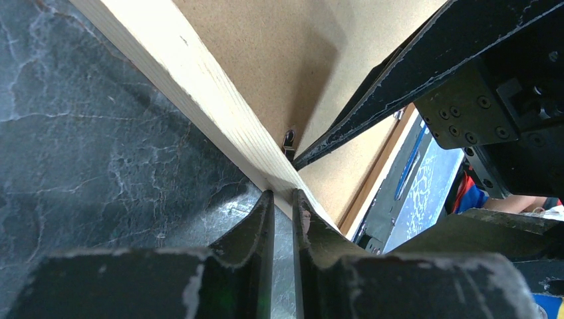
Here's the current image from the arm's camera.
[request] how much behind the point at (206, 108) is the point at (495, 178)
1: 5 in
2: 1 in
3: 2 in
4: 9 in
[reply] 3
[request] The point at (259, 174) — depth?
1: 25 in
2: 9 in
3: 5 in
4: 15 in
[reply] 3
[request] Guess how far the point at (47, 92) is from the lens. No need to be exact.
[reply] 3 in
[request] how far away is the point at (495, 178) from the point at (372, 298)
1: 6 in
2: 2 in
3: 3 in
4: 4 in
[reply] 1
[request] Depth of the point at (457, 76) from the viewer?
1: 5 in
2: 8 in
[reply] 1
[request] So how far is the point at (479, 266) from the point at (259, 174)?
1: 1 in
2: 2 in
3: 3 in
4: 4 in
[reply] 4
